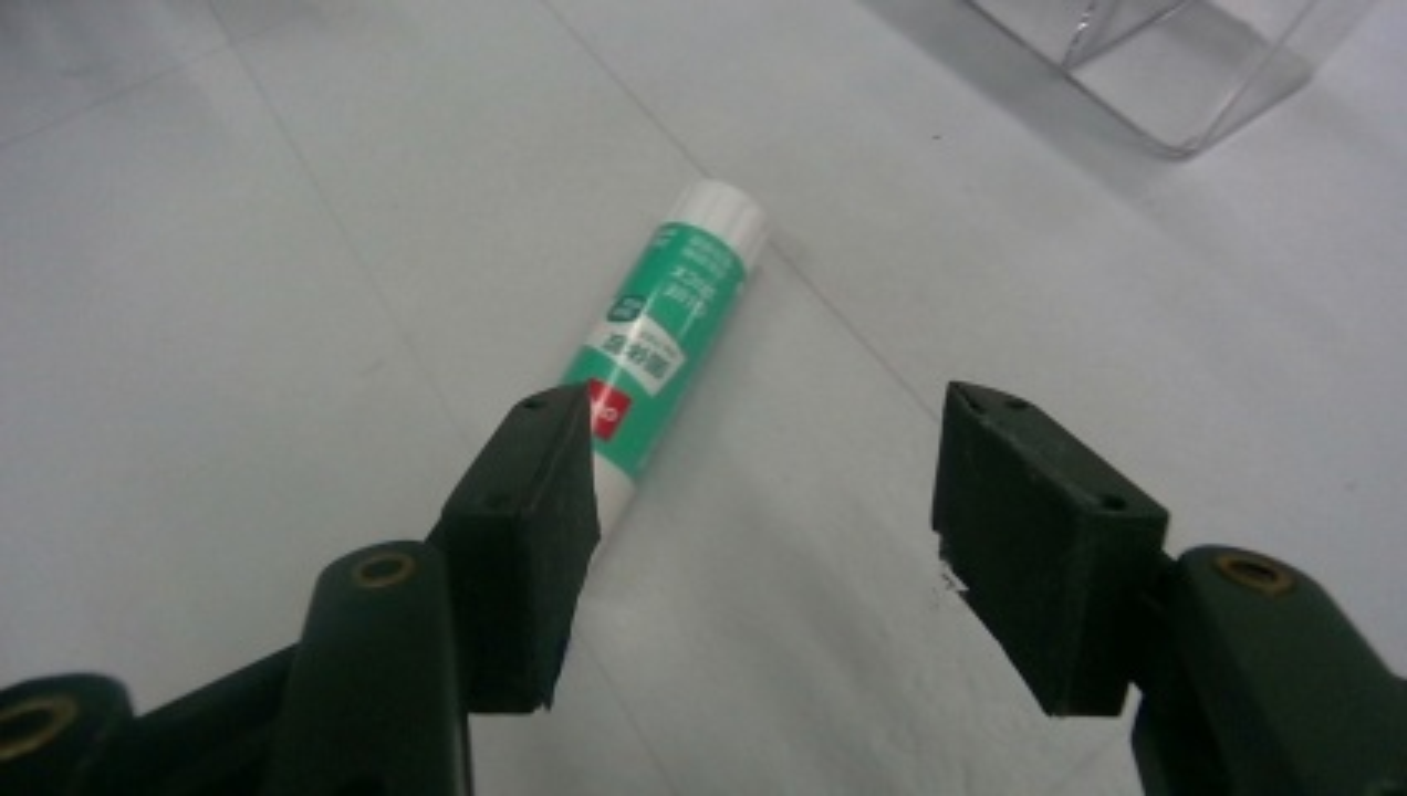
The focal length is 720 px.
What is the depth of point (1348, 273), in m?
0.176
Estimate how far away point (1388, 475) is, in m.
0.155
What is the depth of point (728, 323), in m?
0.179
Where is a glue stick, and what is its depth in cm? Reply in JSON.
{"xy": [658, 330], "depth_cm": 15.2}
